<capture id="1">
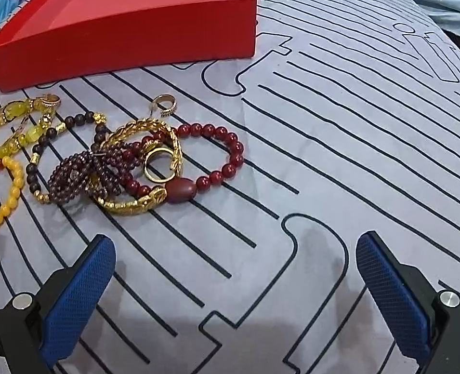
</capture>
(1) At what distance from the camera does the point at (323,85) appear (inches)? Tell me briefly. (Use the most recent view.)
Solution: Close to 7.8 in.
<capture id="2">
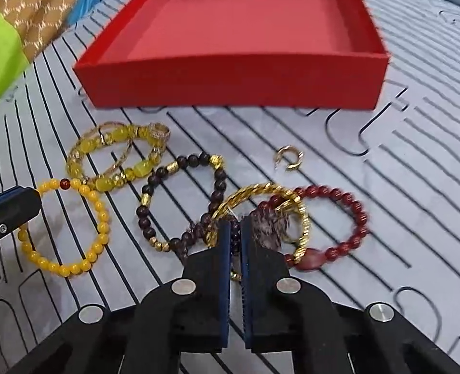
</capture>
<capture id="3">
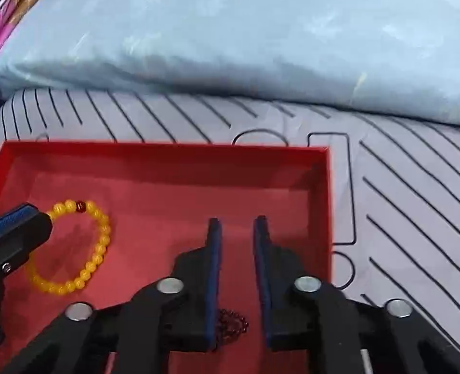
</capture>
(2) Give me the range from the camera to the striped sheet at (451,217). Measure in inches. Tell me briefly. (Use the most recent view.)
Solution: It's about 6.2 in away.
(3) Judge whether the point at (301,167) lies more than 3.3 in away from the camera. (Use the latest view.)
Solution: Yep.
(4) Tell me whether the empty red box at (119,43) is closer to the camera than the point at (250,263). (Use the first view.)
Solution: Nope.
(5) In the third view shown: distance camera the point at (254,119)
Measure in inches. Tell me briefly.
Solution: It's about 8.3 in away.
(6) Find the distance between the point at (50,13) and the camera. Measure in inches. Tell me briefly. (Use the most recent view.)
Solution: The depth is 12.1 in.
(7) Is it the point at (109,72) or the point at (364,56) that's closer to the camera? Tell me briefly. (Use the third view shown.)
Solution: The nearer one is the point at (364,56).
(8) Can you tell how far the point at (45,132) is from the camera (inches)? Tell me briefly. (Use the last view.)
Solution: Estimated at 10.0 in.
